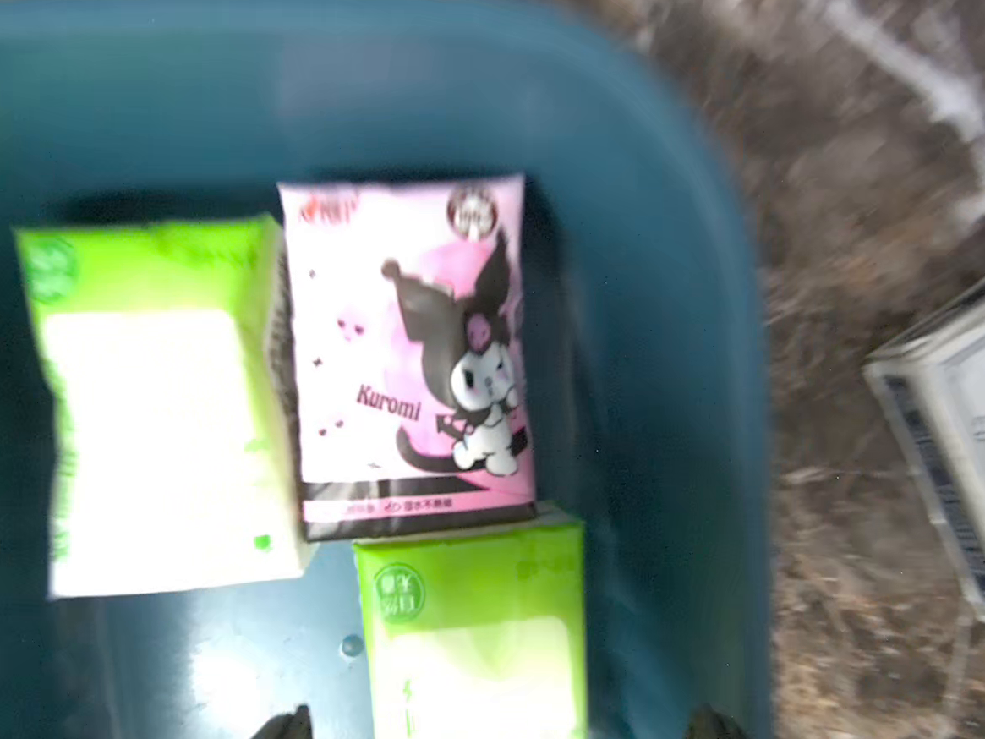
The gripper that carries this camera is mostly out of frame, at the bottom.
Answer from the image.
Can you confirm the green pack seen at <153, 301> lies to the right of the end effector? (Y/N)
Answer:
N.
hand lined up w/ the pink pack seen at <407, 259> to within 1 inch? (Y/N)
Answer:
N.
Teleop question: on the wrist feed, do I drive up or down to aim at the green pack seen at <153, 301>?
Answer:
Needs to go up.
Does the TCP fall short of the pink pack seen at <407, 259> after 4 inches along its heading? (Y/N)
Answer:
N.
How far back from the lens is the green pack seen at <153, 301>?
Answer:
The camera is 4.4 inches from the green pack seen at <153, 301>.
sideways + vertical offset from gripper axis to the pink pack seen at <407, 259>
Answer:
To line the gripper up with the pink pack seen at <407, 259> in its own frame, it should move 0.7 inches to the left and 2.4 inches up.
